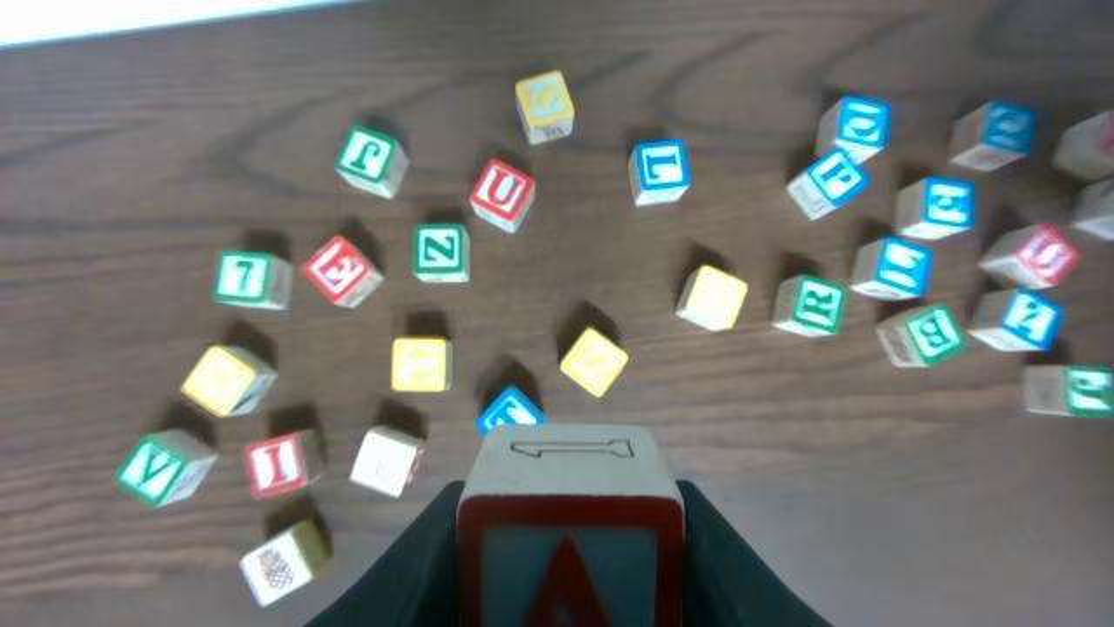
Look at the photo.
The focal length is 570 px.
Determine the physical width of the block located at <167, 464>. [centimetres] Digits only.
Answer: 3.9
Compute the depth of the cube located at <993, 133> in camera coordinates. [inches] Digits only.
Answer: 14.1
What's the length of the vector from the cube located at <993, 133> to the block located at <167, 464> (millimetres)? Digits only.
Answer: 539
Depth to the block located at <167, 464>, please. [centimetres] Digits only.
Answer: 31.6
